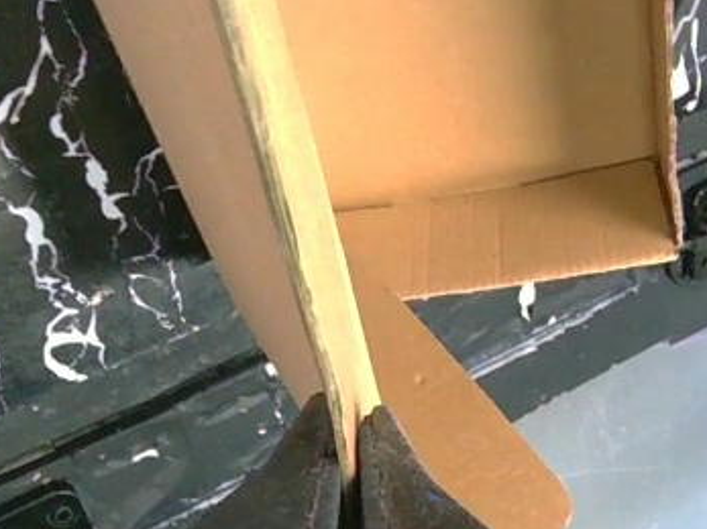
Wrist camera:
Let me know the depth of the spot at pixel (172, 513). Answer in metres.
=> The camera is 0.462 metres from the spot at pixel (172, 513).
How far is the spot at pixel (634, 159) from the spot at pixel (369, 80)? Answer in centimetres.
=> Looks like 11.3 centimetres.
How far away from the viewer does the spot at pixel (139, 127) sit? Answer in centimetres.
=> It's roughly 38.2 centimetres from the lens.
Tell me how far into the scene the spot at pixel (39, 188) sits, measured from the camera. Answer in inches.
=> I'd say 14.6 inches.
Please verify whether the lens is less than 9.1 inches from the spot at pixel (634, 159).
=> no
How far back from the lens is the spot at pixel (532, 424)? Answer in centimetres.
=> The camera is 57.6 centimetres from the spot at pixel (532, 424).
